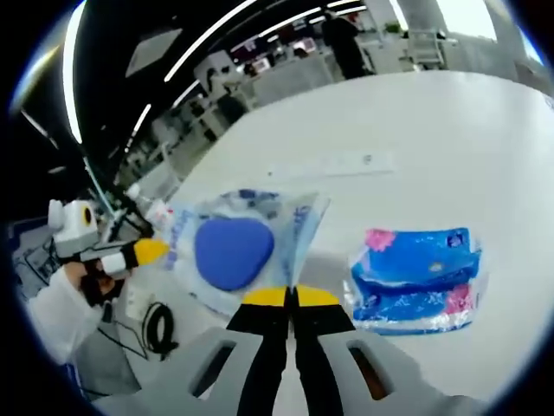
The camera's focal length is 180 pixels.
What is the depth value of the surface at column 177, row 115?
3.70 meters
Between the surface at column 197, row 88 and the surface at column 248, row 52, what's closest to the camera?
The surface at column 248, row 52
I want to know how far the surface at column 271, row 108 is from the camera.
0.77 meters
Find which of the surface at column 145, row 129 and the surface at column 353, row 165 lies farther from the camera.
The surface at column 145, row 129
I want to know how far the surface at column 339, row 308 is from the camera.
0.08 meters
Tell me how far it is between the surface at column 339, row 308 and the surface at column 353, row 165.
0.25 meters
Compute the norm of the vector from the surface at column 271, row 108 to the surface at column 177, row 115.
4.40 meters
